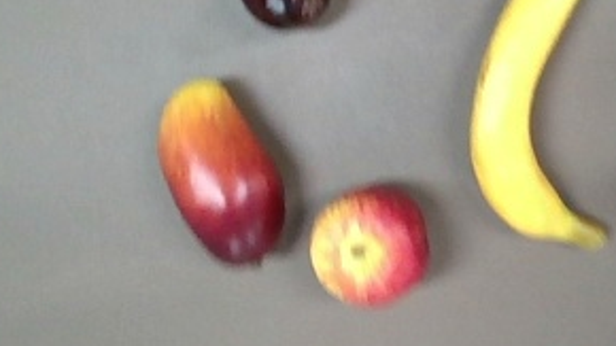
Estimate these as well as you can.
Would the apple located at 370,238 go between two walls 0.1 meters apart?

Yep.

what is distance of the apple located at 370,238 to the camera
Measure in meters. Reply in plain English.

Approximately 0.485 meters.

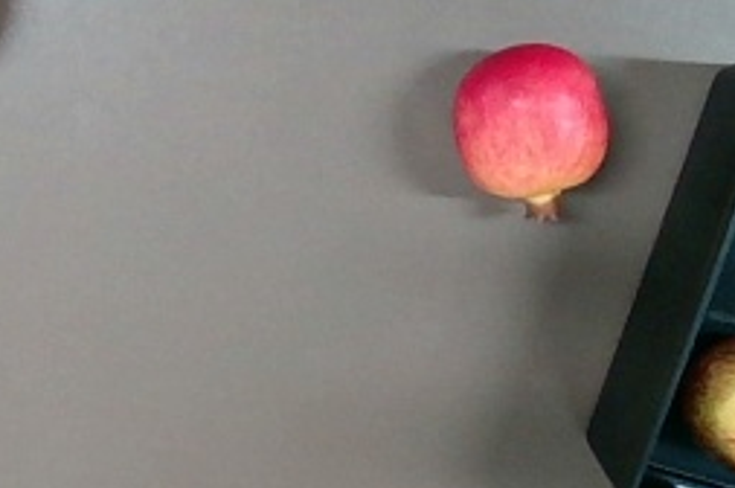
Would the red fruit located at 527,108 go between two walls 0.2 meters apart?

Yep.

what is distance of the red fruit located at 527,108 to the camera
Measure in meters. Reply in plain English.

Approximately 0.533 meters.

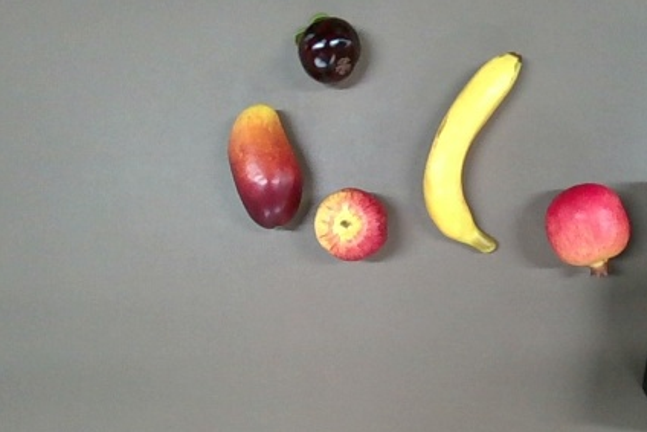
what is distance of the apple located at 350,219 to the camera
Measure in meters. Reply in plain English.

Approximately 0.563 meters.

